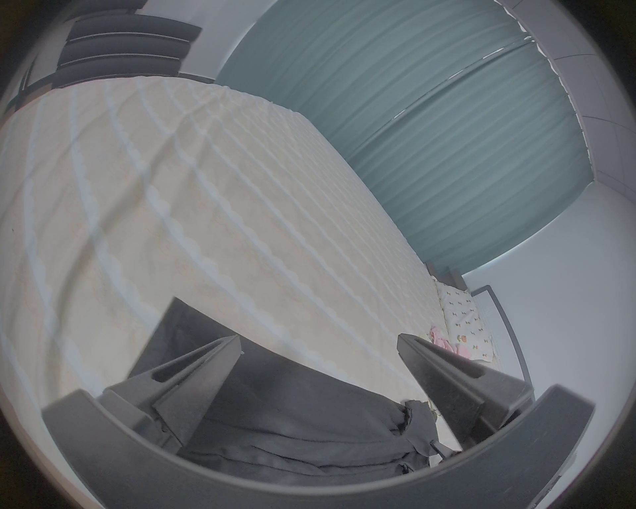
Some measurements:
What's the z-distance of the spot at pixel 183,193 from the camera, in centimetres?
17.4 cm
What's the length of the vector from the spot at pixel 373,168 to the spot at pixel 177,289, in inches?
60.6 in
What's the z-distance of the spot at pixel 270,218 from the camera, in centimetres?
27.1 cm
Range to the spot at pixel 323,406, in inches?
6.6 in
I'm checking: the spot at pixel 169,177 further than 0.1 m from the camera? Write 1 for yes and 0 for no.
1
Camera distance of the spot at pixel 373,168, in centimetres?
132.4 cm
